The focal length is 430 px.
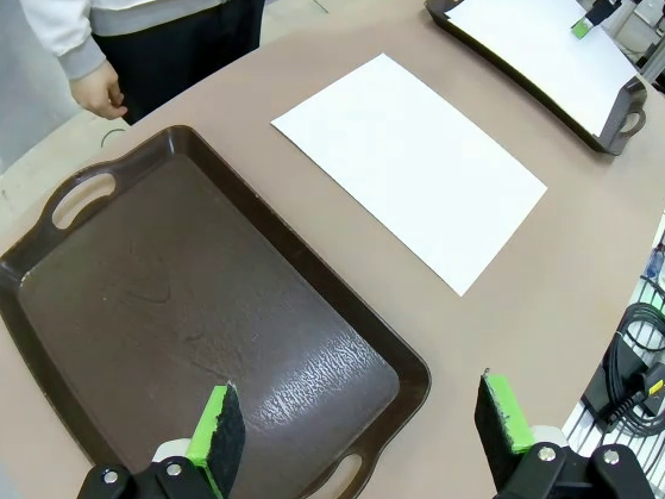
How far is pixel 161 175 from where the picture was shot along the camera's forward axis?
0.445 meters

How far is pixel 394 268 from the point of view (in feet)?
1.455

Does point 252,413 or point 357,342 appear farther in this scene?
point 357,342

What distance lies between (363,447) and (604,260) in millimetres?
392

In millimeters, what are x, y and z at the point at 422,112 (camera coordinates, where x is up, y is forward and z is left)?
(179, 536, -117)

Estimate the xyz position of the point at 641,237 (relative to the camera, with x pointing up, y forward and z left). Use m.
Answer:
(0.020, 0.515, -0.450)

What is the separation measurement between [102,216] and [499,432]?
436mm

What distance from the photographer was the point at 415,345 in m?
0.414

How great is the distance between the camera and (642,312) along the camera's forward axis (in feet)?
2.048

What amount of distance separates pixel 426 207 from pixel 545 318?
0.188 m

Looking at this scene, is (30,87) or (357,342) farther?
(30,87)

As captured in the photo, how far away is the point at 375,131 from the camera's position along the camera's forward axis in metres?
0.510

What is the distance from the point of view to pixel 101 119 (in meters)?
1.485

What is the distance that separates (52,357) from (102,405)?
0.240ft

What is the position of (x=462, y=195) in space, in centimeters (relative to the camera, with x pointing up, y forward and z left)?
(6.4, 49.1, -15.3)

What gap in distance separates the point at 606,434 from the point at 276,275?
21.45 inches

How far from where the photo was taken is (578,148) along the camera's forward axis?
56.1 centimetres

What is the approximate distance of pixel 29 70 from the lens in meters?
1.526

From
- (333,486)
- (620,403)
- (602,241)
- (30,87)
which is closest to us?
(333,486)

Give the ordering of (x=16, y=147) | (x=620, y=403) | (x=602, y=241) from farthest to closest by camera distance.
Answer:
(x=16, y=147) → (x=620, y=403) → (x=602, y=241)

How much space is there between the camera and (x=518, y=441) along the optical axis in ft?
0.330

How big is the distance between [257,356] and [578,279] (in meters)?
0.388

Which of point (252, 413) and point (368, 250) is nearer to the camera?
point (252, 413)
